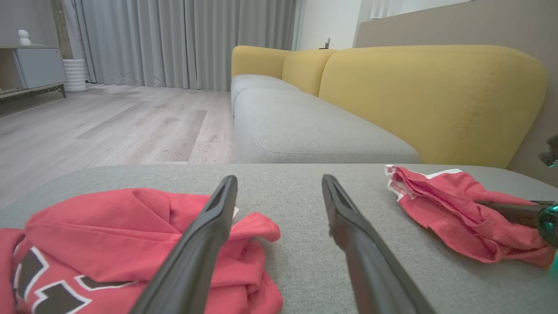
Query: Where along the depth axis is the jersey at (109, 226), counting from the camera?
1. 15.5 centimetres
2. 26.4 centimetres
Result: 1.
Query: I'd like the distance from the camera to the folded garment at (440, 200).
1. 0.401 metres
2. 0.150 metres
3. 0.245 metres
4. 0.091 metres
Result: 3.
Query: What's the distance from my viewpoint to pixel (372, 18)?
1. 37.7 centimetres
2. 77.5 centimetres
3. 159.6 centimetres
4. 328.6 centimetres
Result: 3.
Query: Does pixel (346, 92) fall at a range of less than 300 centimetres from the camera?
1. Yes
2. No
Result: 1.
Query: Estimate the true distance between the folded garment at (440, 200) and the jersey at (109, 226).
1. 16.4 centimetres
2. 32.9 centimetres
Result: 2.
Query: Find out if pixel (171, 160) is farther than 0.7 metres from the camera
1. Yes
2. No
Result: 1.
